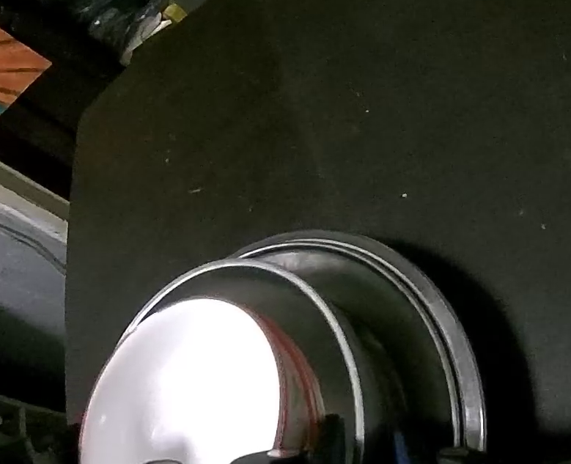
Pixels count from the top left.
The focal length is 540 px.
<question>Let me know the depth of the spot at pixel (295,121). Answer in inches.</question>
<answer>12.2 inches</answer>
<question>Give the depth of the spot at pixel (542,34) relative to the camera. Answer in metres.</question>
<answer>0.235 metres</answer>
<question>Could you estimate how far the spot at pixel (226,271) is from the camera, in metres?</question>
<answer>0.175 metres</answer>
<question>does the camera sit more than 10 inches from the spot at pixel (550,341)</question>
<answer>no</answer>
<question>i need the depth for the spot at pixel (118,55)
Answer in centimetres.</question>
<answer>161.3 centimetres</answer>
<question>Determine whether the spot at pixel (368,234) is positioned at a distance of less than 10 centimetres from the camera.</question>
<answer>no</answer>
